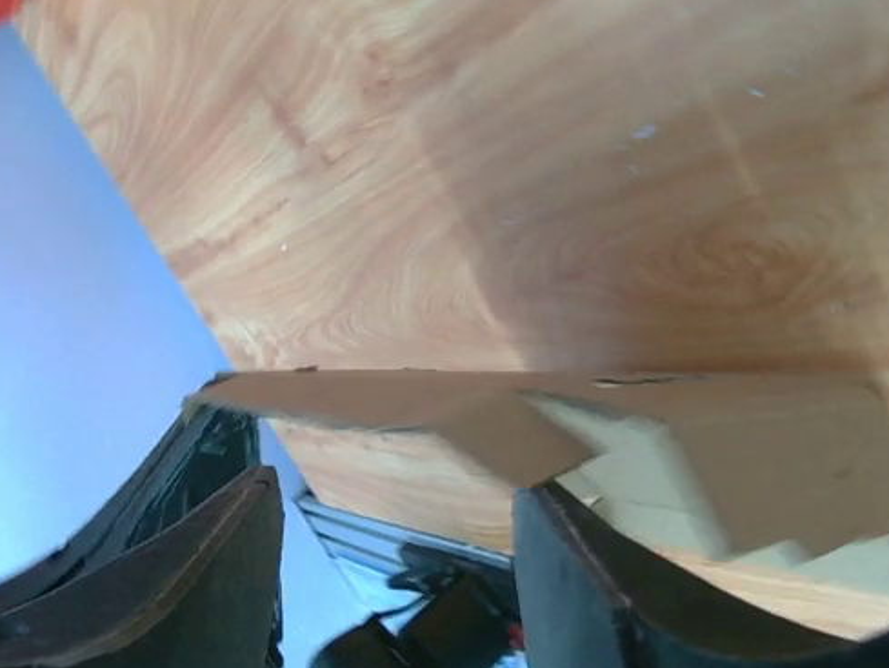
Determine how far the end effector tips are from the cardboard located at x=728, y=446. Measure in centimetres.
approx 9.3 cm
